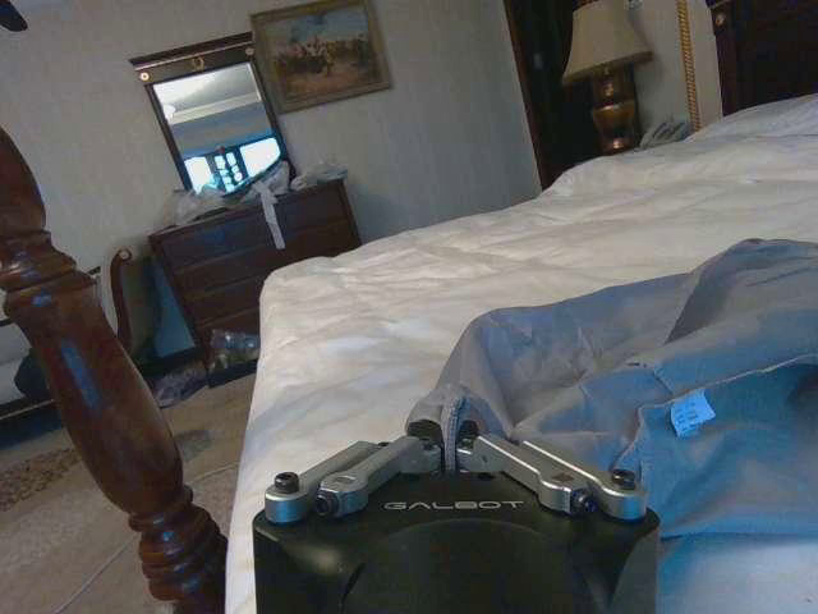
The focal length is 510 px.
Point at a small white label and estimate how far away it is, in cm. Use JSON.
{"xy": [692, 409], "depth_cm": 28.9}
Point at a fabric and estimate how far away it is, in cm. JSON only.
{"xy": [362, 326], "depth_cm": 77.3}
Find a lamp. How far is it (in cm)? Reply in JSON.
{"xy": [606, 45], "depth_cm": 239.1}
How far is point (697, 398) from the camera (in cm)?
29.2
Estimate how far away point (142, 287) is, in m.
3.00
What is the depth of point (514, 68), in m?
3.76
